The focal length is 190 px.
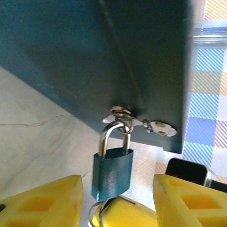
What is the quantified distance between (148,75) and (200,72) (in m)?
0.701

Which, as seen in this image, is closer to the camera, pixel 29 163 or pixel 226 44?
pixel 29 163

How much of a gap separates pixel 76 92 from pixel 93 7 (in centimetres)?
5.3

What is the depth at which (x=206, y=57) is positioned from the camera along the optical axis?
0.678 m

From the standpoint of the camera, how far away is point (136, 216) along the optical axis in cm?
10.5

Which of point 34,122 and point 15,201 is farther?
point 34,122

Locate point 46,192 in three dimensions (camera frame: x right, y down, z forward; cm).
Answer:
(-2.6, 3.1, 7.2)

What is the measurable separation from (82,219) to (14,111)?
0.125 metres

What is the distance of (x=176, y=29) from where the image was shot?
40mm

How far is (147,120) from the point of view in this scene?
102mm

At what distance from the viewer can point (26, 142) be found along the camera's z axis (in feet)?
0.313

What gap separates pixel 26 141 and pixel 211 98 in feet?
2.196

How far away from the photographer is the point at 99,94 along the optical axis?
8.5 cm

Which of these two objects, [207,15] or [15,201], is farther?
[207,15]

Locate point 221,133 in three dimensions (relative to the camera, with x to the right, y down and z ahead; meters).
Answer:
(0.356, 0.068, 0.599)

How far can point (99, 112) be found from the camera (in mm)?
110

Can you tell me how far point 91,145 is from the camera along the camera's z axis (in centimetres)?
16.2
